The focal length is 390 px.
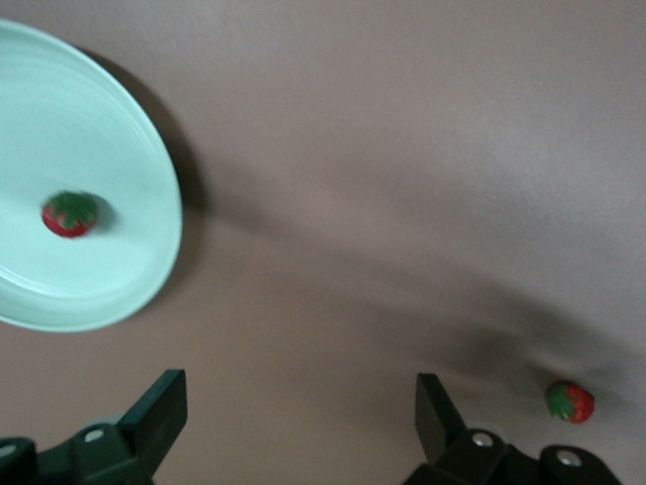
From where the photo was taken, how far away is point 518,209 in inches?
10.89

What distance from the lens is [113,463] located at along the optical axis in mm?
91

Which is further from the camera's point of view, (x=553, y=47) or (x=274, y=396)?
(x=274, y=396)

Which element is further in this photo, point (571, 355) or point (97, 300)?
point (571, 355)

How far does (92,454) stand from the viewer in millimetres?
98

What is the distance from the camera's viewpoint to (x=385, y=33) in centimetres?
23.7

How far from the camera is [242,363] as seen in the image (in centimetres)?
32.4

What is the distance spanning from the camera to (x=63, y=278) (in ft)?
0.948

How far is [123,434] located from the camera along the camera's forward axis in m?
0.112

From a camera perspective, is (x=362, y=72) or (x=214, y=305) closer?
(x=362, y=72)

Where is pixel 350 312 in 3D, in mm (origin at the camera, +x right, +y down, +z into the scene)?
(19, 51, 306)

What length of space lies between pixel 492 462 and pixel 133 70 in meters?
0.273

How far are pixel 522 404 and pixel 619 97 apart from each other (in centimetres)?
25.2

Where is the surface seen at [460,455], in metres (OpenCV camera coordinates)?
(0.034, 0.053, 0.099)

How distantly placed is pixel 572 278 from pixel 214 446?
0.338 meters

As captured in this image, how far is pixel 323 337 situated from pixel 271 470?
0.157 meters

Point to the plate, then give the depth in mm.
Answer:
(121, 293), 285 mm

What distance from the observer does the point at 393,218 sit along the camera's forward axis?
279 mm
